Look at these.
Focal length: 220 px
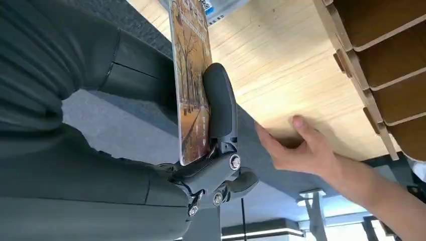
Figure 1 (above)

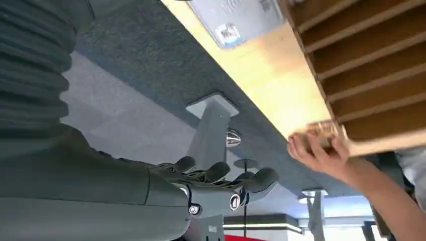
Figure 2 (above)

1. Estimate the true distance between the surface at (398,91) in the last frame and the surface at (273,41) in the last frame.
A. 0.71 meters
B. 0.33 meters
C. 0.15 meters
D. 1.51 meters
C
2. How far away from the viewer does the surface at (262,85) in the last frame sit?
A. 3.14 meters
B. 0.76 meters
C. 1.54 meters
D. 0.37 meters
D
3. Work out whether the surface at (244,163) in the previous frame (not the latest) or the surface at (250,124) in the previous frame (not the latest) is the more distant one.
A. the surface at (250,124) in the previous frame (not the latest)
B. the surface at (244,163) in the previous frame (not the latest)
B
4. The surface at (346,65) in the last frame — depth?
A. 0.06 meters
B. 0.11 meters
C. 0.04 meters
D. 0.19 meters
D
